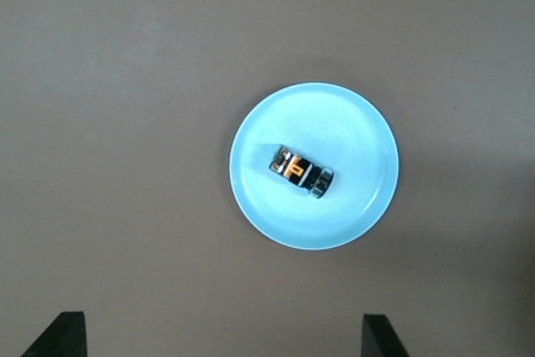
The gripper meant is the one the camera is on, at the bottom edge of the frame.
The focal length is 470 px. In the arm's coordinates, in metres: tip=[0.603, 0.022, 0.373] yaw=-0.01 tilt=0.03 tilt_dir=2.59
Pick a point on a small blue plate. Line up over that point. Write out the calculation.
Small blue plate: at (262, 207)
Spot straight below the gripper: (253, 193)
Error right in the picture ≈ 0.009 m
Error up in the picture ≈ -0.017 m
Picture right, in the arm's axes = (cos(yaw), sin(yaw)) = (cos(-0.01), sin(-0.01)) = (1.000, -0.010)
Picture up, in the arm's axes = (-sin(yaw), cos(yaw)) = (0.010, 1.000)
Move = error right × picture right + error up × picture up = 0.009 × (1.000, -0.010) + (-0.017) × (0.010, 1.000) = (0.009, -0.017) m
Target = tip + move = (0.603, 0.022) + (0.009, -0.017) = (0.612, 0.005) m
Distance to move = √(0.009² + (-0.017)²) = 0.019 m
Lined up already (within 0.02 m)? 0.019 < 0.02, so yes
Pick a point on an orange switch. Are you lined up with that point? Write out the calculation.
Orange switch: at (300, 171)
Spot straight below the gripper: (253, 193)
Error right in the picture ≈ 0.052 m
Error up in the picture ≈ 0.028 m
Picture right, in the arm's axes = (cos(yaw), sin(yaw)) = (cos(-0.01), sin(-0.01)) = (1.000, -0.010)
Picture up, in the arm's axes = (-sin(yaw), cos(yaw)) = (0.010, 1.000)
Move = error right × picture right + error up × picture up = 0.052 × (1.000, -0.010) + 0.028 × (0.010, 1.000) = (0.052, 0.027) m
Target = tip + move = (0.603, 0.022) + (0.052, 0.027) = (0.655, 0.049) m
Distance to move = √(0.052² + 0.027²) = 0.059 m
Lined up (within 0.02 m)? 0.059 ≥ 0.02, so no
